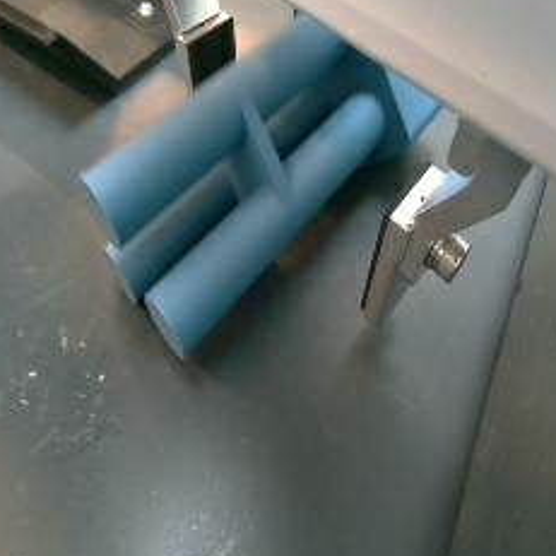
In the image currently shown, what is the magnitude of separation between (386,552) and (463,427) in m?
0.041

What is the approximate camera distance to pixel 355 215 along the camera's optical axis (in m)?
0.167

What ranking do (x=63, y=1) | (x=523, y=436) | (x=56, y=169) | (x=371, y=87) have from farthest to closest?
(x=63, y=1), (x=56, y=169), (x=371, y=87), (x=523, y=436)

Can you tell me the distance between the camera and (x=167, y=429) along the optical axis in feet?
0.394

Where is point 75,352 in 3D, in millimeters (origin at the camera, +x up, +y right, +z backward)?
(-20, -72, -132)

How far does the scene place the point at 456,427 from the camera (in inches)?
4.86

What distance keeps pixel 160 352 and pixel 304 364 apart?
5.1 cm

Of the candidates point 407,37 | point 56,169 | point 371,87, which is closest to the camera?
point 407,37

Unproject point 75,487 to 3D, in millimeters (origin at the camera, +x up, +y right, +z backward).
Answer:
(-47, -61, -111)

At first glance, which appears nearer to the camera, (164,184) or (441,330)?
(164,184)

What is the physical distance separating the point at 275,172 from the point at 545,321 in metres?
0.096

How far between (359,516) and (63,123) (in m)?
0.194

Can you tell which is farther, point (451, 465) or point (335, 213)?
point (335, 213)

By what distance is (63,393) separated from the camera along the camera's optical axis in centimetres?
12.5

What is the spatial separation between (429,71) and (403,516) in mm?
91

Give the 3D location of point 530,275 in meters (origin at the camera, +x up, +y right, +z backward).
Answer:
(0.001, 0.094, -0.140)

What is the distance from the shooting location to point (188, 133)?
0.371ft

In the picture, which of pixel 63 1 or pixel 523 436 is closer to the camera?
pixel 523 436

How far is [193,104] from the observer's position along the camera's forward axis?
116 millimetres

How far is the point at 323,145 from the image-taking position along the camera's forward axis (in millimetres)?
142

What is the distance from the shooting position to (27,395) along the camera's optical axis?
12.4 centimetres

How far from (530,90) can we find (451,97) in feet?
0.044

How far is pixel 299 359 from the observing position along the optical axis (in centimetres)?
13.3
